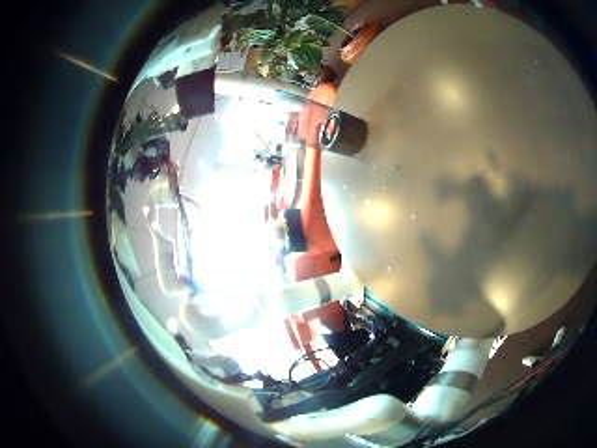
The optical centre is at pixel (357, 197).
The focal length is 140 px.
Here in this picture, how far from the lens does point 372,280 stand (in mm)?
326

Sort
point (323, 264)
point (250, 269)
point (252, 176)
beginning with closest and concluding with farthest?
point (323, 264) < point (250, 269) < point (252, 176)

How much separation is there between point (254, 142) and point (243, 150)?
1.399 ft

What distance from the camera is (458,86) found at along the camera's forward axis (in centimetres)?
17.7

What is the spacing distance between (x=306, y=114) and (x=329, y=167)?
10.18 inches

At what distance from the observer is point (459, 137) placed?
0.620 feet

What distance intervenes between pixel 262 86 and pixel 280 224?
262.3 cm

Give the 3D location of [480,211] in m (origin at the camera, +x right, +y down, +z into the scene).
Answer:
(0.181, 0.022, 0.165)

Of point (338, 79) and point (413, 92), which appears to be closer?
point (413, 92)

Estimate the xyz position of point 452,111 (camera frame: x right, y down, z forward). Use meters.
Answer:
(0.168, -0.154, 0.194)

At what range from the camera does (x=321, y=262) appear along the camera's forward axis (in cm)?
143.5

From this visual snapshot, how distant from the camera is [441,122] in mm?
213

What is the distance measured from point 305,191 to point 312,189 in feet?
0.417

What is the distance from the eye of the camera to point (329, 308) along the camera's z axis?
1522 mm

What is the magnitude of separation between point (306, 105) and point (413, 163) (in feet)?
0.867

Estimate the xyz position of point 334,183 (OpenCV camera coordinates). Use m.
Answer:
(-0.084, -0.047, 0.486)

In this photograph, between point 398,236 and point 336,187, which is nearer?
point 398,236

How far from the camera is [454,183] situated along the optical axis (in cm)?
19.9

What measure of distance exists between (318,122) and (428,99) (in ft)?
0.824

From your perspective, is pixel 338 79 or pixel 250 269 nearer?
pixel 338 79

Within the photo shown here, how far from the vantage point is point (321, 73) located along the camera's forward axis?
6.710 feet

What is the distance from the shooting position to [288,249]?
943 millimetres

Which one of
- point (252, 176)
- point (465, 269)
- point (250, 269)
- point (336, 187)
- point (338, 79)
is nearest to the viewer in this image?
point (465, 269)
